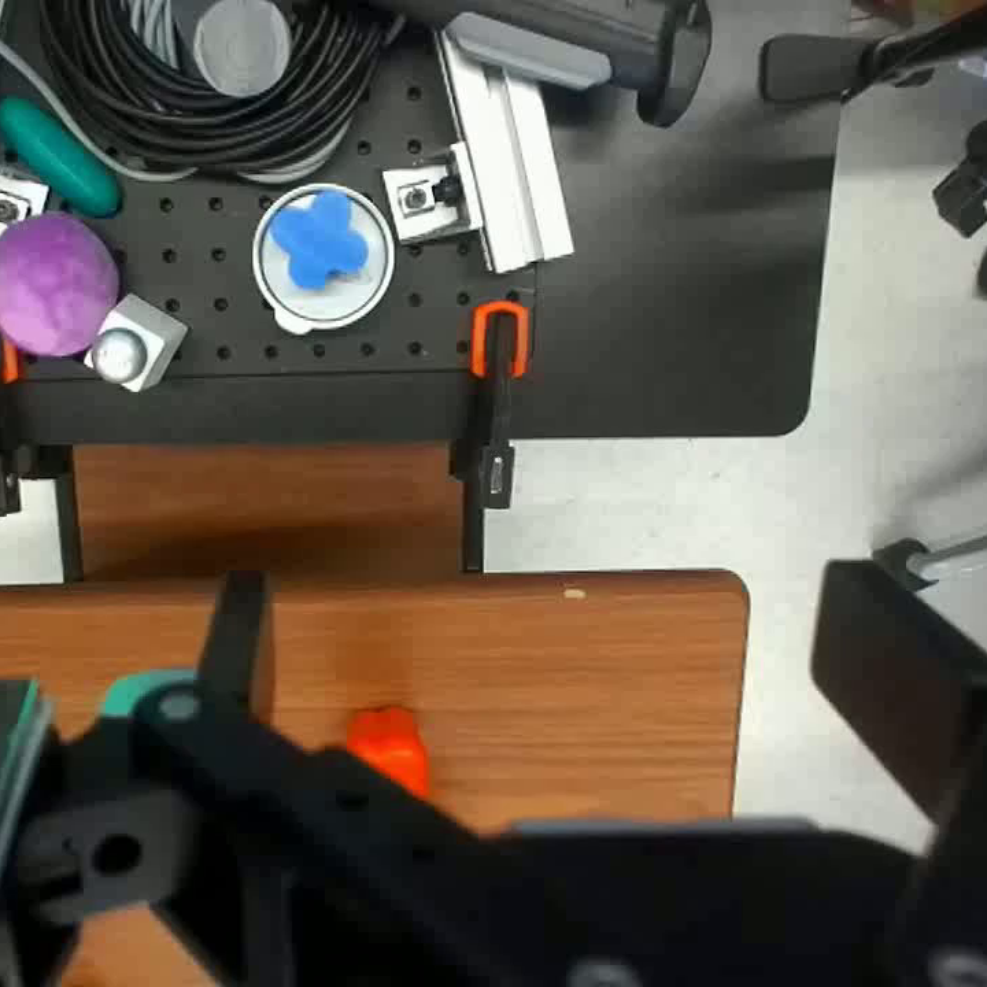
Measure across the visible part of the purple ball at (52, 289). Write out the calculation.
Real span ≈ 6.7 cm
Edge pixels: (52, 213), (52, 355)
Apparent span = 355 - 213 = 142 px
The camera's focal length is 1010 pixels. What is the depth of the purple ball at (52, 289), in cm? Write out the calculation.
Distance = focal length · real span / apparent span = 1010 · 6.7 / 142 = 47.7 cm
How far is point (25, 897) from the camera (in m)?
0.101
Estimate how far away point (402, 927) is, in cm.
7.8
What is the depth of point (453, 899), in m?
0.077
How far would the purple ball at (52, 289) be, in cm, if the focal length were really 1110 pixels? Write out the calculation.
Distance = focal length · real span / apparent span = 1110 · 6.7 / 142 = 52.4 cm
